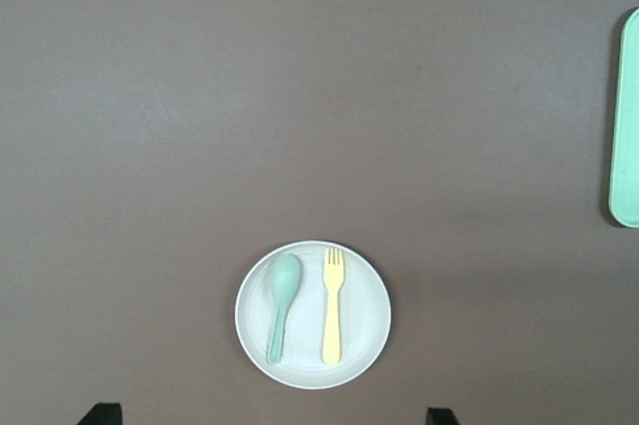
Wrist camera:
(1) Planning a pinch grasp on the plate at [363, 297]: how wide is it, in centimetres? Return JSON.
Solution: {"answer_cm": 19.9}
